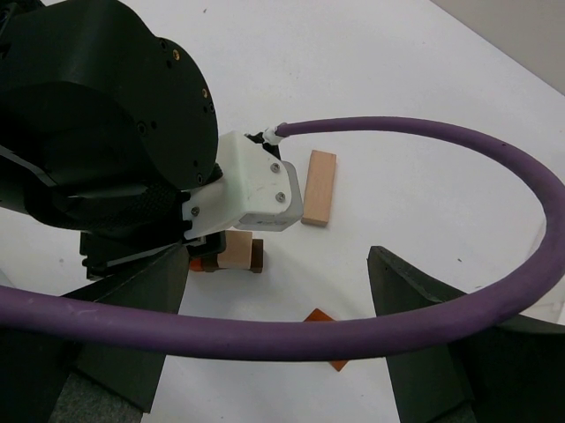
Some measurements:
A gripper closing on the pale wooden plank needs an opening of about three centimetres.
From where the picture was taken, the pale wooden plank is about forty centimetres away.
